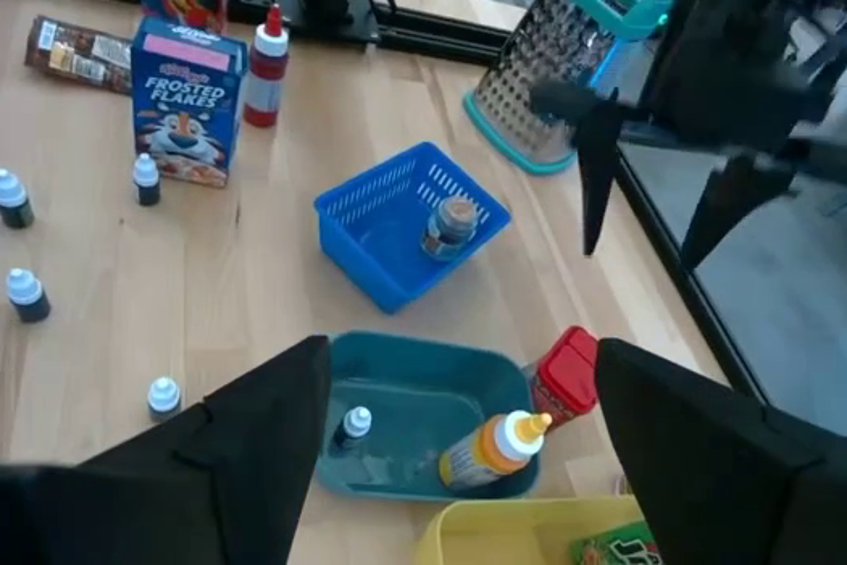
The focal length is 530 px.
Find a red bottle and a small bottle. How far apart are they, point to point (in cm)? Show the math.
Red bottle: at (270, 57), depth ≈ 46.1 cm
Small bottle: at (8, 191), depth ≈ 35.4 cm
Difference across the image ≈ 20.0 cm
Depth difference = 46.1 - 35.4 = 10.7 cm
Distance = sqrt(difference across the image^2 + depth difference^2) = sqrt(20.0^2 + 10.7^2) = 22.7 cm
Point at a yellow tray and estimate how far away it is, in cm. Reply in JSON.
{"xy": [484, 531], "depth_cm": 36.9}
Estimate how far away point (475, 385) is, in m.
0.413
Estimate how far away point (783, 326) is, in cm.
206.0
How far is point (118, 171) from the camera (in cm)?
43.5
